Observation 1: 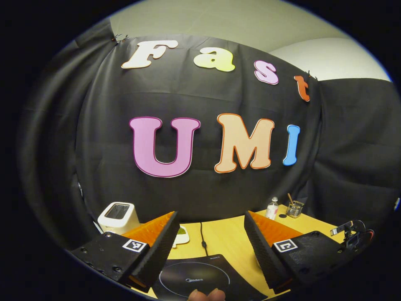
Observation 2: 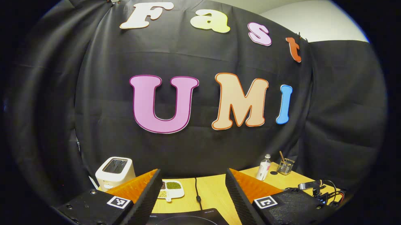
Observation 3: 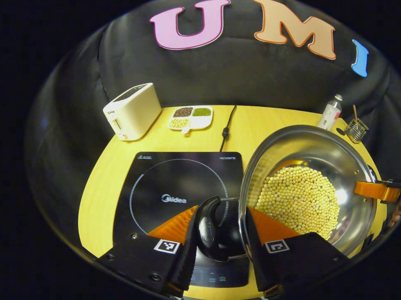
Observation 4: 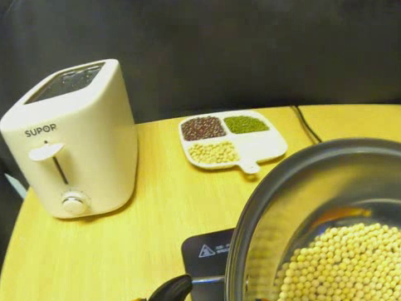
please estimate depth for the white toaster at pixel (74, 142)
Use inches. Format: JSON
{"estimate_in": 9.0}

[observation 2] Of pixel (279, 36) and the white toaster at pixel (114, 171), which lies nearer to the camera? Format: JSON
{"estimate": "white toaster at pixel (114, 171)"}

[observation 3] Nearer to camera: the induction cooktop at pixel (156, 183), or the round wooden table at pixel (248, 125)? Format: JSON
{"estimate": "induction cooktop"}

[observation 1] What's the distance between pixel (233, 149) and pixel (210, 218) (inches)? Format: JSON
{"estimate_in": 16.5}

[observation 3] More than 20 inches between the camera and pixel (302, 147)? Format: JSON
{"estimate": false}

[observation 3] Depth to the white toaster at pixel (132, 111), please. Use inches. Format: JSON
{"estimate_in": 13.9}

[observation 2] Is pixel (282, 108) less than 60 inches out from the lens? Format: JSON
{"estimate": true}

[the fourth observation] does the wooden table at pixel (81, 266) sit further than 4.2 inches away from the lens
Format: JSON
{"estimate": true}

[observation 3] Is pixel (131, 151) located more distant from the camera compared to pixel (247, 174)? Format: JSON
{"estimate": true}

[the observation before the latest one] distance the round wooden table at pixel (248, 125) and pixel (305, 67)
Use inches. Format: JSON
{"estimate_in": 13.8}

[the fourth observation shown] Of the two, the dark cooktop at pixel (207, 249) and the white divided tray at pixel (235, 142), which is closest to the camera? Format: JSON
{"estimate": "dark cooktop"}

